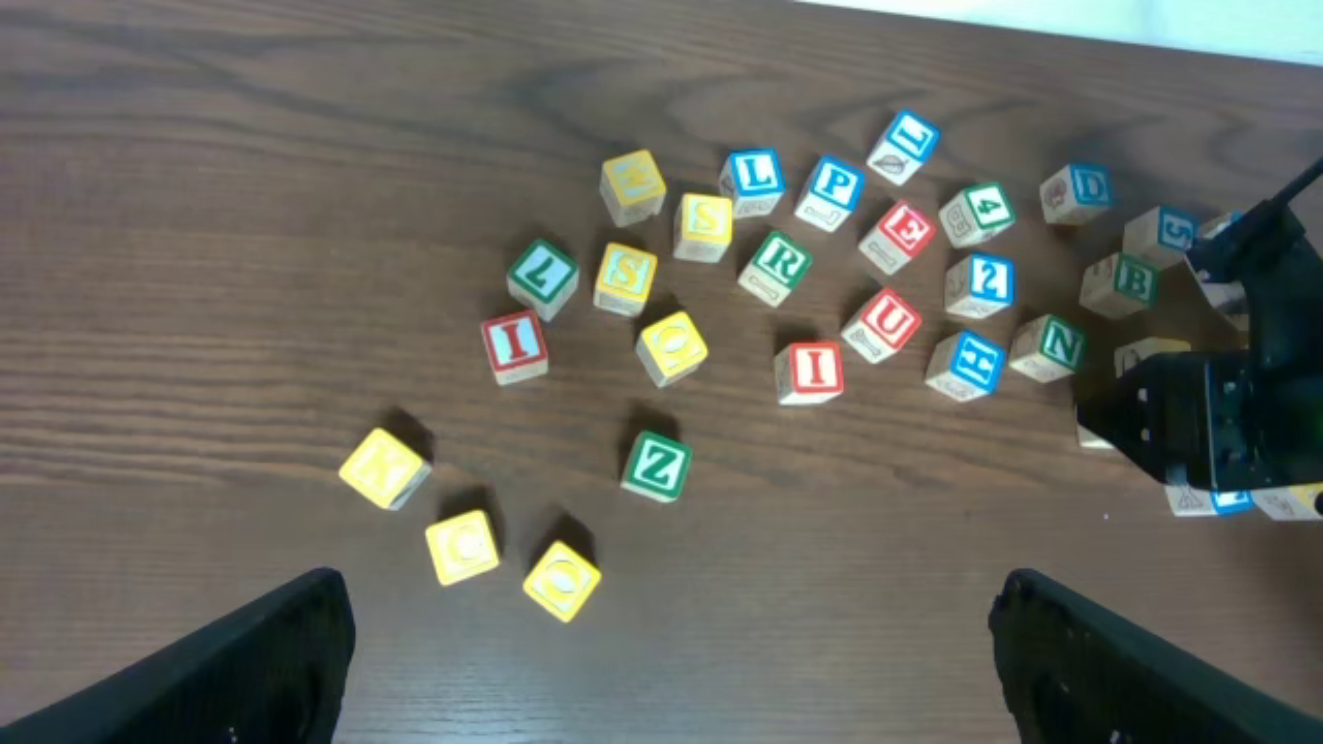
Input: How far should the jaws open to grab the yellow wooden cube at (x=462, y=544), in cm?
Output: about 3.0 centimetres
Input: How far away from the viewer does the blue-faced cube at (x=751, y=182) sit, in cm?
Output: about 41.0 centimetres
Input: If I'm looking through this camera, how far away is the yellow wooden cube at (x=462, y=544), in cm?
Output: about 33.6 centimetres
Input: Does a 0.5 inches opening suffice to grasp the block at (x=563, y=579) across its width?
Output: no
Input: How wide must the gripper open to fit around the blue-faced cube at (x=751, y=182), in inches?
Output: about 1.5 inches
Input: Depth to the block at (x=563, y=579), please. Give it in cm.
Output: about 33.9 centimetres
